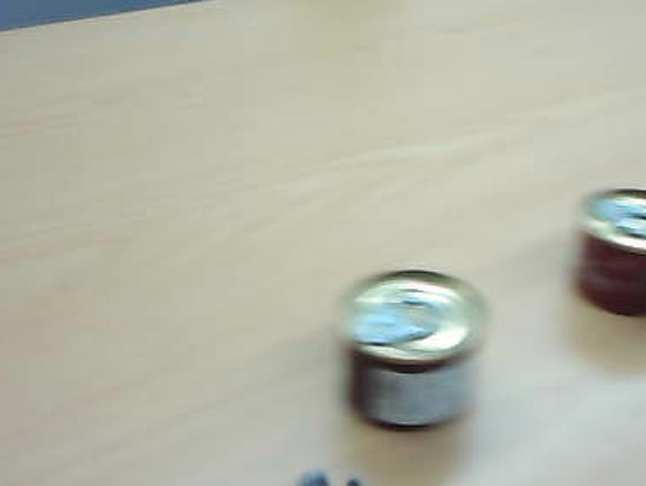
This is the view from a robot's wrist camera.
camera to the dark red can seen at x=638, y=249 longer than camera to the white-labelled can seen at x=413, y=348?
yes
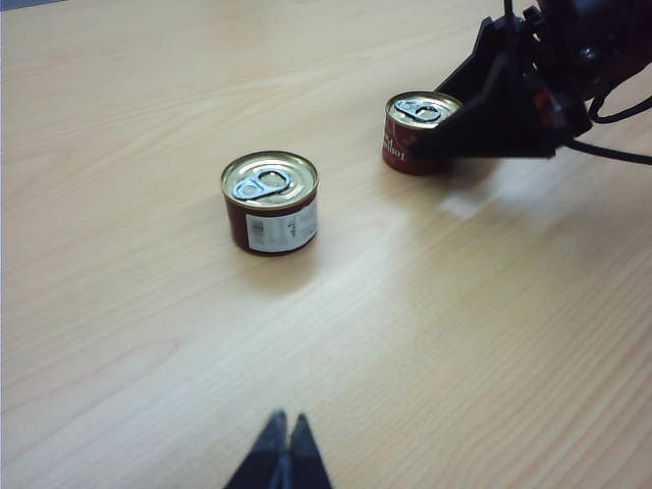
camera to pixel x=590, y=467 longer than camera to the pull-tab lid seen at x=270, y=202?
no
